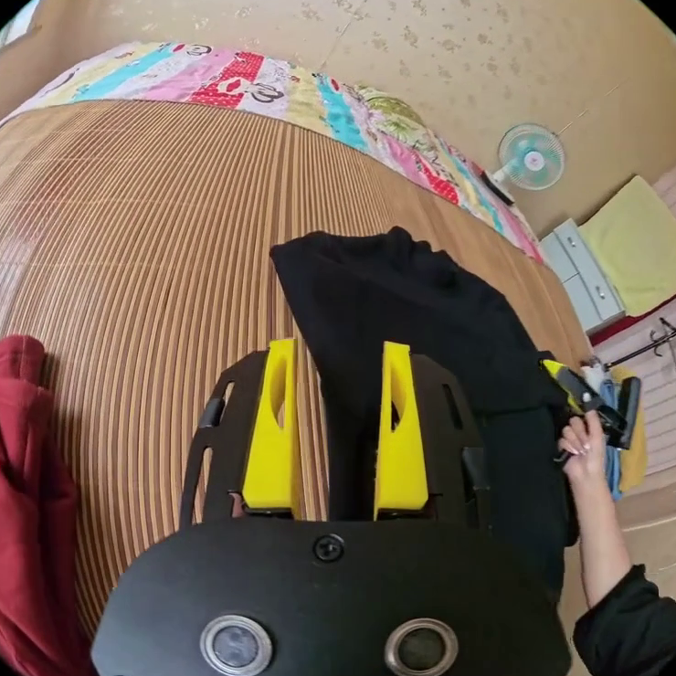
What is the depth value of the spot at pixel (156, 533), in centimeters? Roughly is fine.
Roughly 13 cm from the viewpoint.

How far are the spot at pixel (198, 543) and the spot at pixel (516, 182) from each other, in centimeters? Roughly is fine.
I get 180 cm.

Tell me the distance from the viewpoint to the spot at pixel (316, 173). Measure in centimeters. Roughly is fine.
The depth is 41 cm.

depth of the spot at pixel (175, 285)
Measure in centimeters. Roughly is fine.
It's 22 cm away.

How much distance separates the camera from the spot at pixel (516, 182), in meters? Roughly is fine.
I'd estimate 1.13 m.

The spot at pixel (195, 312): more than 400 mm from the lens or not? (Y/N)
N

